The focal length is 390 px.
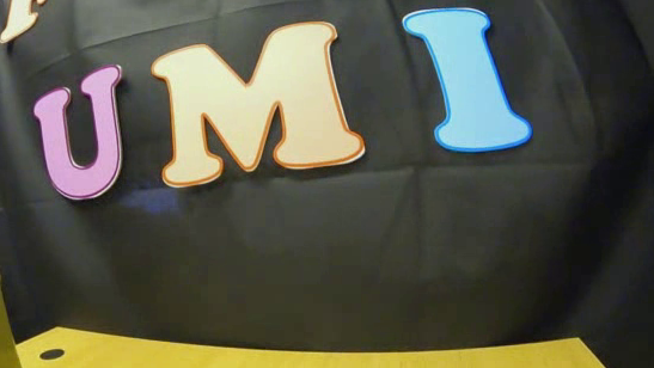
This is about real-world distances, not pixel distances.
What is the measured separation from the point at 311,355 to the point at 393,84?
0.469m

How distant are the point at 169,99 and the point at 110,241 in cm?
30.8

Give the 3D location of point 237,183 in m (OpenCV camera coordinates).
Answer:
(-0.132, -0.003, 0.583)

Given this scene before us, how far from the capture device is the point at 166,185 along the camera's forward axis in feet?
1.992

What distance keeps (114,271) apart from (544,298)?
73.2 cm

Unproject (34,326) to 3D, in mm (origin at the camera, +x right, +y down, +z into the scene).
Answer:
(-674, 353, 672)

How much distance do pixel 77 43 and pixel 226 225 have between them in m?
0.564

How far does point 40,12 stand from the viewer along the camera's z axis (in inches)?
28.50

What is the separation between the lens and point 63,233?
646 mm

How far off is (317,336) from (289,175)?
0.276 m

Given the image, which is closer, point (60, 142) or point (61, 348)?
point (61, 348)

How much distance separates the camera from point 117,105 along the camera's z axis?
63.4cm

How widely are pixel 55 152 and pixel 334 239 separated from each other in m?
0.575

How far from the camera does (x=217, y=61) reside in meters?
0.607

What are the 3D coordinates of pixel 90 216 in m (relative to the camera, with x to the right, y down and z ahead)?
(-0.432, 0.052, 0.634)

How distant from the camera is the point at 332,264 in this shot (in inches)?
21.77

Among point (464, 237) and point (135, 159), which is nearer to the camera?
point (464, 237)

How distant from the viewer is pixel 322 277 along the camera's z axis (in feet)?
1.821

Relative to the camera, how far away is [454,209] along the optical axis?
1.747 ft

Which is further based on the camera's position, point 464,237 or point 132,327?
point 132,327

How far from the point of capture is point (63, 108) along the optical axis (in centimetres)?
65.9
